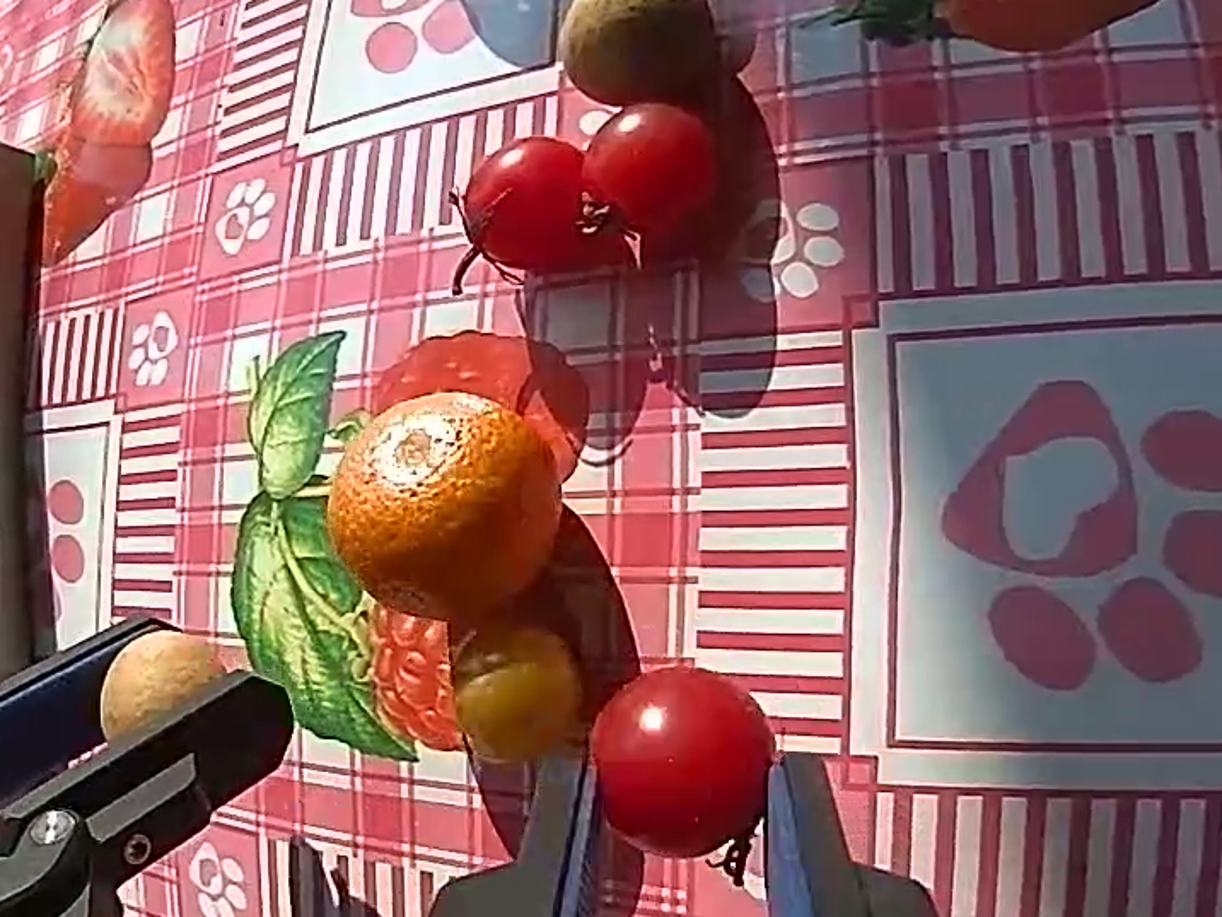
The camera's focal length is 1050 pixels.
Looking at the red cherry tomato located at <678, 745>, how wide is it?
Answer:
A gripper closing on the red cherry tomato located at <678, 745> needs an opening of about 21mm.
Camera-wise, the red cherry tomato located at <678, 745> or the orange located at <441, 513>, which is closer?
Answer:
Between the red cherry tomato located at <678, 745> and the orange located at <441, 513>, the one more in the foreground is the red cherry tomato.
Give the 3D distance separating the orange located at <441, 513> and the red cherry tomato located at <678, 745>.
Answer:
From the orange located at <441, 513> to the red cherry tomato located at <678, 745> it is 54mm.
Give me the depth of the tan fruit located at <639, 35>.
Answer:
The tan fruit located at <639, 35> has a depth from the camera of 157mm.
